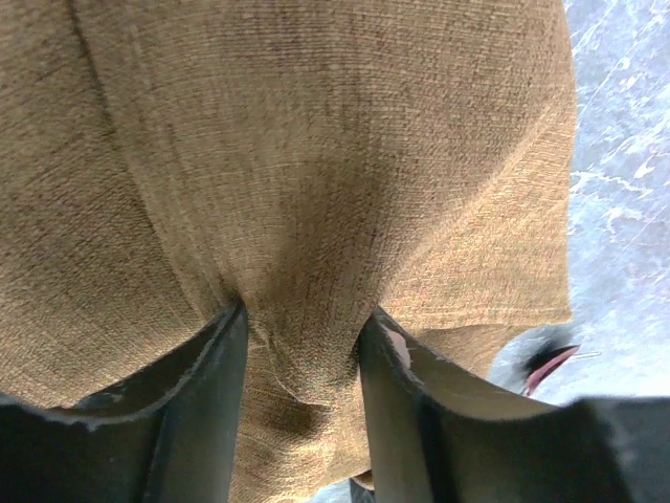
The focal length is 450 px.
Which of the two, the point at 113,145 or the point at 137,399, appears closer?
the point at 137,399

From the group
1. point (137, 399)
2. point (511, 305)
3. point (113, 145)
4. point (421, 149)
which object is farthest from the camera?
point (511, 305)

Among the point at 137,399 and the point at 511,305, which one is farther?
the point at 511,305

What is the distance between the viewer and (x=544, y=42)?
117mm

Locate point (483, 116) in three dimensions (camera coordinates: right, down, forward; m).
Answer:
(0.038, -0.035, 0.121)

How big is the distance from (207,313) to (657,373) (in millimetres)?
683

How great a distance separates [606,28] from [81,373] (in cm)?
19.0

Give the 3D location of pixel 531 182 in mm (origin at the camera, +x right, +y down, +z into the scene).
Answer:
(69, -24, 164)

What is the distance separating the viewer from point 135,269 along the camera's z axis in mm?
119

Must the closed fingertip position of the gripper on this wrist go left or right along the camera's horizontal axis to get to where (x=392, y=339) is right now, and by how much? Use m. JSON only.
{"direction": "right", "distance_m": 0.025}

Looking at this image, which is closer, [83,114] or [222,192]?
[83,114]

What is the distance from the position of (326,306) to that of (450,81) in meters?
0.066

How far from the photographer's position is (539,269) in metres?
0.202

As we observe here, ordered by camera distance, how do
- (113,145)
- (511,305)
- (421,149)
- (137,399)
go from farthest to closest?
(511,305) > (421,149) > (113,145) > (137,399)

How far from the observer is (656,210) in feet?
0.813

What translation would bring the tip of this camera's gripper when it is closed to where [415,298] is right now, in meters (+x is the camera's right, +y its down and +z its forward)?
(0.043, -0.001, 0.032)

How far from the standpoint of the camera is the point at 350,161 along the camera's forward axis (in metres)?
0.113

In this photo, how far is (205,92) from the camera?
0.307ft

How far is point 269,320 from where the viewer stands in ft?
0.431

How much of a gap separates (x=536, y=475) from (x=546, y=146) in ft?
0.451

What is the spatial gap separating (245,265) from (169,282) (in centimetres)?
2.3

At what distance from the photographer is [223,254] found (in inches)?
4.73

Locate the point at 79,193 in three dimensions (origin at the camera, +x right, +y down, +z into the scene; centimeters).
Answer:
(-5.7, -1.3, 9.7)

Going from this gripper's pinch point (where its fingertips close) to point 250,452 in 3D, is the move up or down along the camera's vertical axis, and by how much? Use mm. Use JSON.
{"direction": "down", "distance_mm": 52}

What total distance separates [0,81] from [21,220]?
31 millimetres

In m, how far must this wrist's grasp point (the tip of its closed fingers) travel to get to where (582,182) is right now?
0.131

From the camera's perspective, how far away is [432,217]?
128 millimetres
